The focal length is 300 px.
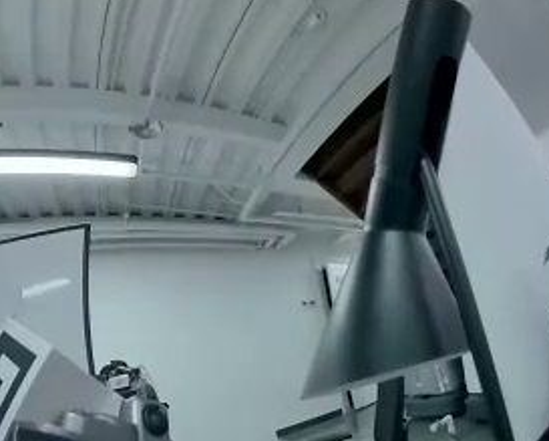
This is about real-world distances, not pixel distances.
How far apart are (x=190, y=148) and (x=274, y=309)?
208.0cm

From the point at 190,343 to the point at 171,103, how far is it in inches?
92.90

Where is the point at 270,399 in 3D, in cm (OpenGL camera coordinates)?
(-18.3, -203.1, -330.3)

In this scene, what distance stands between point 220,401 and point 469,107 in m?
3.641

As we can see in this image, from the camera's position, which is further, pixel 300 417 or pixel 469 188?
pixel 300 417

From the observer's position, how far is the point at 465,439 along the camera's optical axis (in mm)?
1315

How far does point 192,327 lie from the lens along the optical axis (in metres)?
3.509

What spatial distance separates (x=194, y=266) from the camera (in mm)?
3848

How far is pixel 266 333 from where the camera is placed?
369.0 cm

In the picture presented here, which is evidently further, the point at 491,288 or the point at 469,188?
the point at 469,188

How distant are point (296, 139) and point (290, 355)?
2.516m

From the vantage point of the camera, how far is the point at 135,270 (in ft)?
11.980

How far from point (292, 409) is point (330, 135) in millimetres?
3032

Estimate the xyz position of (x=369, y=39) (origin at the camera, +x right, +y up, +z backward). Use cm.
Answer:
(45.9, 109.8, -175.2)

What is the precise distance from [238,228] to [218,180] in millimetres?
738

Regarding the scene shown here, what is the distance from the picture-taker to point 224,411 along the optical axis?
312.4 centimetres

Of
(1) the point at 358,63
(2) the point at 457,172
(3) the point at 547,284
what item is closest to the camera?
(3) the point at 547,284

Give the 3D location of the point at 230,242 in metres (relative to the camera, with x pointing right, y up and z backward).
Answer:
(-0.544, -0.262, -4.037)

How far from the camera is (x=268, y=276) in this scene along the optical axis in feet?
13.286

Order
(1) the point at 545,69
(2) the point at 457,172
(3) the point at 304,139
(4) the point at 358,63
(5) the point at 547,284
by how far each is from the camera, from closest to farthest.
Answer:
1. (5) the point at 547,284
2. (2) the point at 457,172
3. (4) the point at 358,63
4. (3) the point at 304,139
5. (1) the point at 545,69

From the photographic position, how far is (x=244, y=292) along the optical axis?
385.8cm

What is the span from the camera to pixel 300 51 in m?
2.080

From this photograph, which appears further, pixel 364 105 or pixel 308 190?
pixel 308 190
